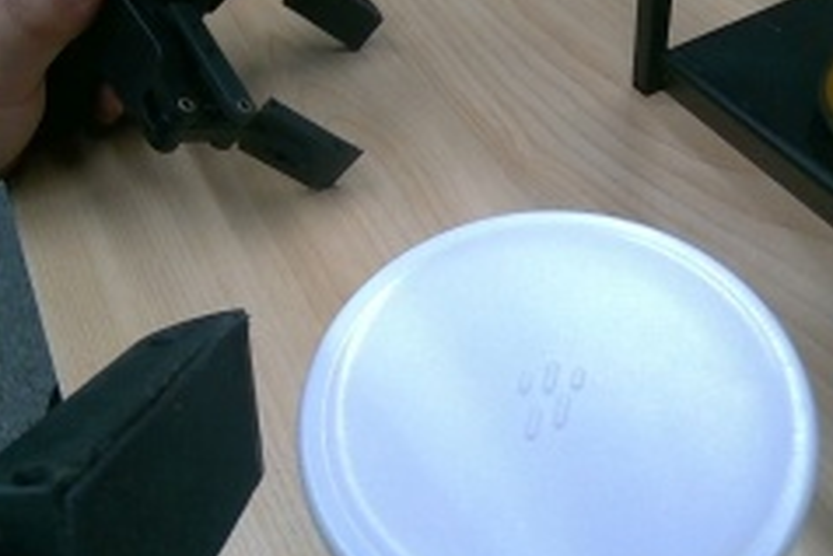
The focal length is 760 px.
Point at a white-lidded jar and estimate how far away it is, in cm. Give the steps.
Location: (561, 428)
Endpoints: (299, 458), (817, 458)
Size in the image = 817 − 299 = 518 px
Physical size ≈ 5.6 cm
Distance = focal length × physical size / size in the image = 760 × 5.6 / 518 = 8.2 cm
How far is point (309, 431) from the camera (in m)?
0.09
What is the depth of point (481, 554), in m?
0.08
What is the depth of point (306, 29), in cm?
37.1
